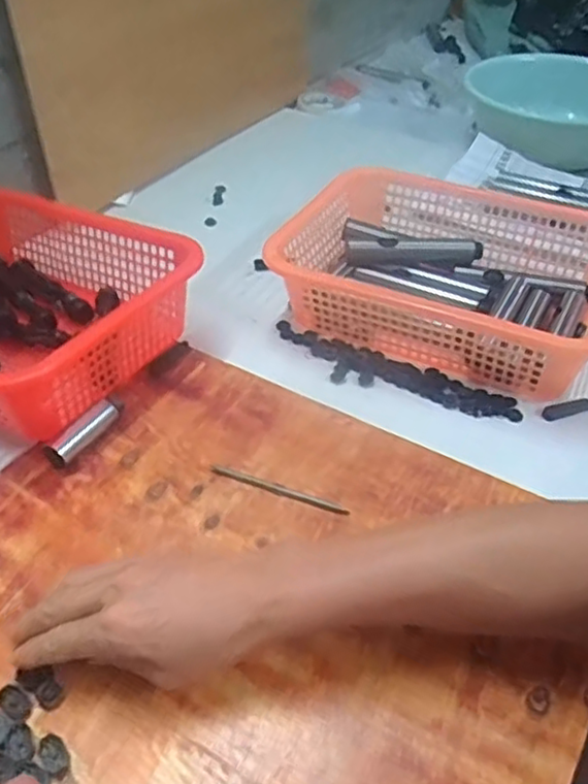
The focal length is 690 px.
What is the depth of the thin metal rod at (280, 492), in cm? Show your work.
Edge pixels: (210, 467), (350, 513)
Actual size ≈ 11.5 cm
Apparent size = √((350 - 210)² + (513 - 467)²) = 147 px
Depth = focal length · actual size / apparent size = 690 · 11.5 / 147 = 54.0 cm
